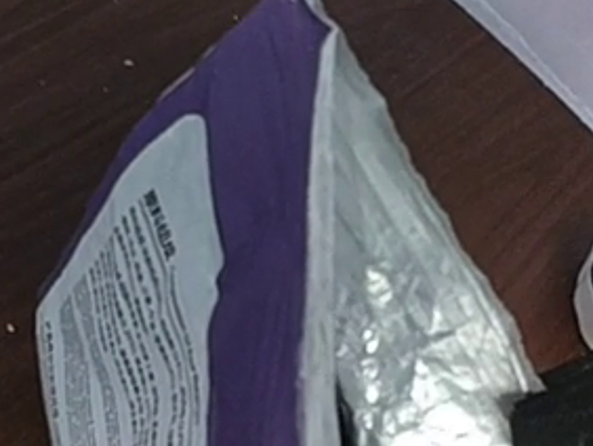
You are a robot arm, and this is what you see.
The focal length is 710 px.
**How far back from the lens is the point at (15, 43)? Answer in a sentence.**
The depth is 50.5 cm.

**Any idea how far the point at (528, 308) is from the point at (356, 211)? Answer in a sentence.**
My estimate is 41.0 cm.

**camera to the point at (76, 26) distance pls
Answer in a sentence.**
The camera is 52.9 cm from the point at (76, 26).

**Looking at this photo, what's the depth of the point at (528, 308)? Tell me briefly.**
Around 51.2 cm.

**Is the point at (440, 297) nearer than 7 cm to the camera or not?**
No

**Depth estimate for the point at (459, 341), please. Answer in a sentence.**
I'd say 14.4 cm.

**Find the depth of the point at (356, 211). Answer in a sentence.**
I'd say 14.2 cm.

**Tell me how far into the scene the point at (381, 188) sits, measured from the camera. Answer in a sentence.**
I'd say 14.3 cm.

